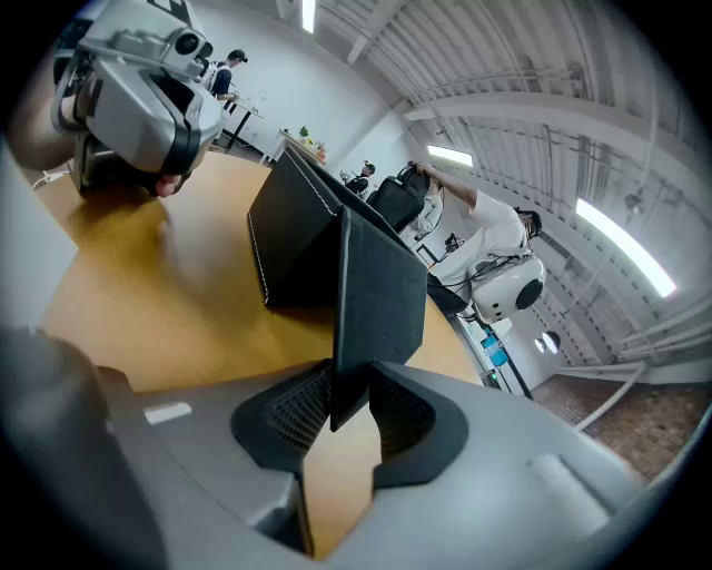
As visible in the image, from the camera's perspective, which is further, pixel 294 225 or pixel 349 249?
pixel 294 225

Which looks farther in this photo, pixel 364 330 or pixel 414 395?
pixel 364 330

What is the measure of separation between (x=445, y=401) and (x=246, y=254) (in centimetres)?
21.0

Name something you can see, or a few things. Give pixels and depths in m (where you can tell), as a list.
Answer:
- thin black lid (378, 300)
- box (293, 241): 0.134 m

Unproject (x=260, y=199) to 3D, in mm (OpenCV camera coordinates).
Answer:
(-122, -105, 187)

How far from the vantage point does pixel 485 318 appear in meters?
0.675

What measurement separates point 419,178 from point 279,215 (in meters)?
1.103

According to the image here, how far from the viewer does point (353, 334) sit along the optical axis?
0.098 m

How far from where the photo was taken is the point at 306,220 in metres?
0.127

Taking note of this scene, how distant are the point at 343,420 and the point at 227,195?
30.8cm

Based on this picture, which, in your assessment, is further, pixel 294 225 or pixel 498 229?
pixel 498 229

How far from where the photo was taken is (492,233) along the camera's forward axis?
2.173 ft

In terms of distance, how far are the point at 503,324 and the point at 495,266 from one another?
3.033ft

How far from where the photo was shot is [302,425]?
66 mm

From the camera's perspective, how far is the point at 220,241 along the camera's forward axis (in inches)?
5.96

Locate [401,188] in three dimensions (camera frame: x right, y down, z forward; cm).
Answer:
(29.7, -61.6, 101.0)

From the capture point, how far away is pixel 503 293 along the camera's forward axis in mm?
586

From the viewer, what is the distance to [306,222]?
0.127m
